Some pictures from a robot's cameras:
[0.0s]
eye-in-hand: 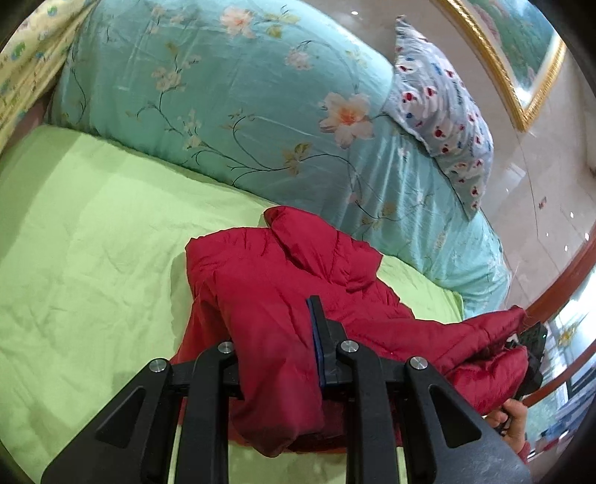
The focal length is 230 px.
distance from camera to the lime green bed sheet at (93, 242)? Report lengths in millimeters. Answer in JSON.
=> {"result_mm": 229}
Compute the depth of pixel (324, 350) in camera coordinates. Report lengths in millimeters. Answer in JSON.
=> {"result_mm": 81}
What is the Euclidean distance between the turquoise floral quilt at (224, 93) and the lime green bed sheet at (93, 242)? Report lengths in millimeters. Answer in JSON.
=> {"result_mm": 287}
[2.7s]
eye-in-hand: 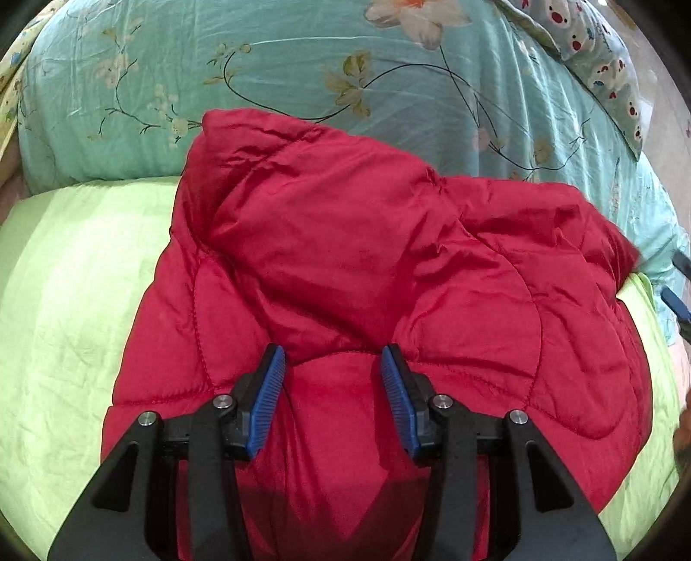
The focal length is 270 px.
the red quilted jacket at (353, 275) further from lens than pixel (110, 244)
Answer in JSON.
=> {"result": false}
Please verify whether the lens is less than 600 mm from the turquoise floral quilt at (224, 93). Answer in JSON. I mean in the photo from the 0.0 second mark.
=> {"result": true}
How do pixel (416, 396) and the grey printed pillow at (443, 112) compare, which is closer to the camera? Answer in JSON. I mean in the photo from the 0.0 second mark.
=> {"result": "pixel (416, 396)"}
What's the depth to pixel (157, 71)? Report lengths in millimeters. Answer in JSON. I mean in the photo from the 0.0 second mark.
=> {"result_mm": 240}
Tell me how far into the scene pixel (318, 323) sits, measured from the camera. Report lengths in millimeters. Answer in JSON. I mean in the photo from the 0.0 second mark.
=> {"result_mm": 96}
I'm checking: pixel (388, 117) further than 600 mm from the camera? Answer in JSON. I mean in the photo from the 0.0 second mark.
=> {"result": false}
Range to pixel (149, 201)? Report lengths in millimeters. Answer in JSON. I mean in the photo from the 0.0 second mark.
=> {"result_mm": 309}
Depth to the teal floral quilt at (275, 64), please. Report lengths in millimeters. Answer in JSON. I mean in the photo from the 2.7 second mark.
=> {"result_mm": 174}
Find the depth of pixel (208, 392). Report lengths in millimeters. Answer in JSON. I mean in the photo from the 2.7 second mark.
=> {"result_mm": 100}
